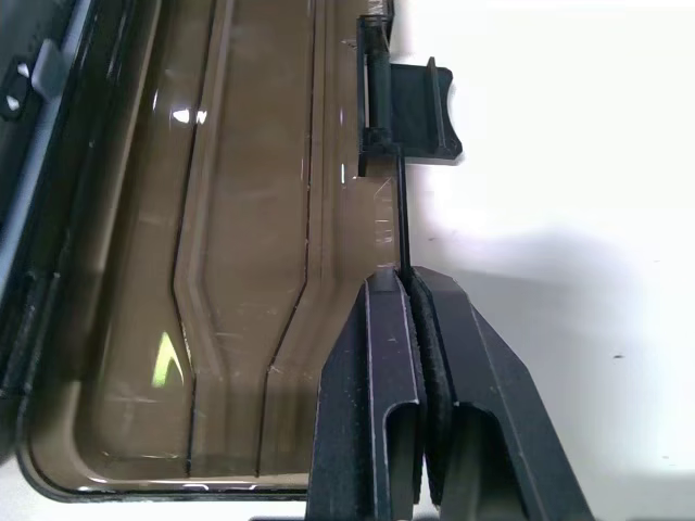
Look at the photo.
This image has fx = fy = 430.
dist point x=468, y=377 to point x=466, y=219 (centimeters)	8
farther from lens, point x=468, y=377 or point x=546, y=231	point x=546, y=231
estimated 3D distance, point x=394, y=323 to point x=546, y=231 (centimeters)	8
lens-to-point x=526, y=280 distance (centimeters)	12
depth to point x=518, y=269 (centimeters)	12
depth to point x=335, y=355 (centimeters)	7
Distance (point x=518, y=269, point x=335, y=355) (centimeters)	8
